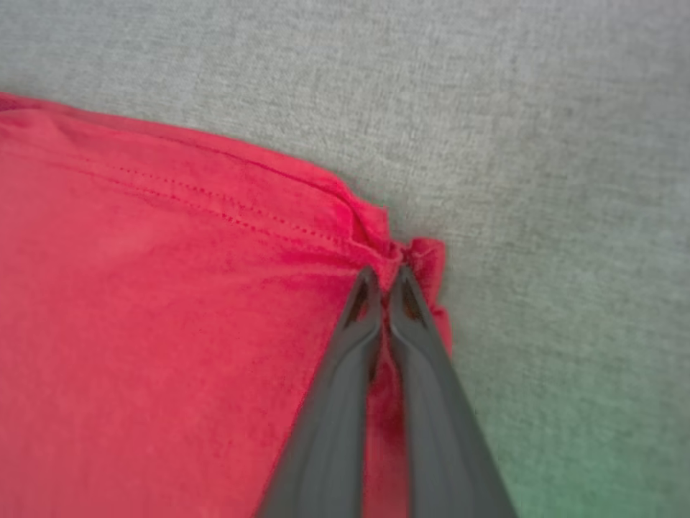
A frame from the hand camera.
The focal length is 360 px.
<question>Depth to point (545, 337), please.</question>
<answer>Maybe 4.1 in.</answer>
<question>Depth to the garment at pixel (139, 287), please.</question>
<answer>Maybe 5.4 in.</answer>
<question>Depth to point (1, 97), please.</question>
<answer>Maybe 7.5 in.</answer>
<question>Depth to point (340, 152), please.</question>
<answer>Maybe 5.3 in.</answer>
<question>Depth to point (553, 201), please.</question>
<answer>Maybe 4.3 in.</answer>
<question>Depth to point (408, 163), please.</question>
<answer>Maybe 4.9 in.</answer>
